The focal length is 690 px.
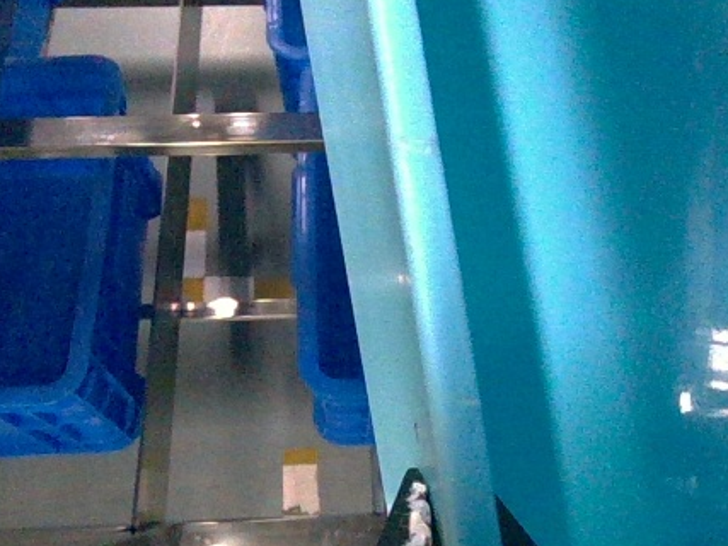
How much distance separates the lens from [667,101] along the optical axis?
0.175 metres

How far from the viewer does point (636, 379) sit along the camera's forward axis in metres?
0.163

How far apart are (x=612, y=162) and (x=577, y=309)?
0.123 ft

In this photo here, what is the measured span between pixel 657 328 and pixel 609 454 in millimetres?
33

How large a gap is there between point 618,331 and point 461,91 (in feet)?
0.224

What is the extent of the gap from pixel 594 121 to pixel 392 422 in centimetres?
9.8

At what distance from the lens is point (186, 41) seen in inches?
32.75

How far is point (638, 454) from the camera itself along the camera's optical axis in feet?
0.523

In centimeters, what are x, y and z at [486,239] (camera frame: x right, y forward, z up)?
(2.8, 16.0, 0.8)

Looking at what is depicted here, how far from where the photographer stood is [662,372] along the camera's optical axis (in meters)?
0.165

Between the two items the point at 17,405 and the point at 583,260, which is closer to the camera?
the point at 583,260

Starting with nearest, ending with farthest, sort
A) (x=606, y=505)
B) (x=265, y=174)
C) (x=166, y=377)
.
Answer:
(x=606, y=505), (x=166, y=377), (x=265, y=174)

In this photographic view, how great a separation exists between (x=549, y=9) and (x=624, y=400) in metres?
0.096

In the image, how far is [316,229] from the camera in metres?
0.552

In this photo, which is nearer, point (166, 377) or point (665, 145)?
point (665, 145)

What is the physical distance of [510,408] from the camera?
0.155 metres

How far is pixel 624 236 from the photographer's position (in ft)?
0.547

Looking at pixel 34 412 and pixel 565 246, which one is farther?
pixel 34 412

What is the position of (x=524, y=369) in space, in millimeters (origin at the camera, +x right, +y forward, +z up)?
(37, 157, -22)

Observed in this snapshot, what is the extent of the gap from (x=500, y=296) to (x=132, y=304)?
496 millimetres

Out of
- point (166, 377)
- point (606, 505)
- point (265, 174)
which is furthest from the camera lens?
point (265, 174)

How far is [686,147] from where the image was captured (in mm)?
174

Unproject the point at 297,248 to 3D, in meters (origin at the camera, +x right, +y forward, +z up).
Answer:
(-0.052, 0.543, 0.019)
